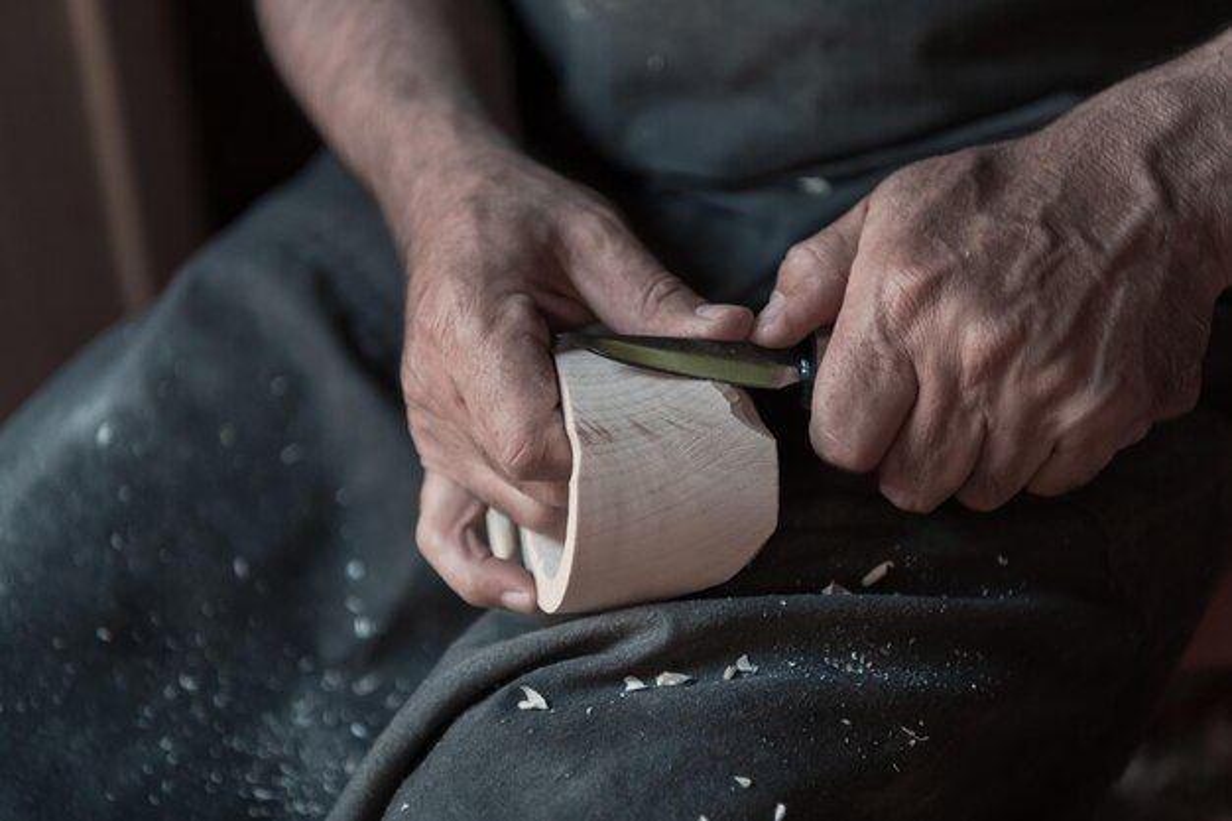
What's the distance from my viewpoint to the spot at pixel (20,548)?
The spot at pixel (20,548) sits about 0.914 metres away.
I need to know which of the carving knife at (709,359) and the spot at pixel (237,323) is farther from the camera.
The spot at pixel (237,323).
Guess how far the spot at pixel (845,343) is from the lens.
About 0.791 metres.
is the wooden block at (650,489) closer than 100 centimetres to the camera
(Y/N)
Y
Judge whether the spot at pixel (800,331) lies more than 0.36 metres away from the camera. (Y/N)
Y
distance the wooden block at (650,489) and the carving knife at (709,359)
Best guess: 0.047 metres.
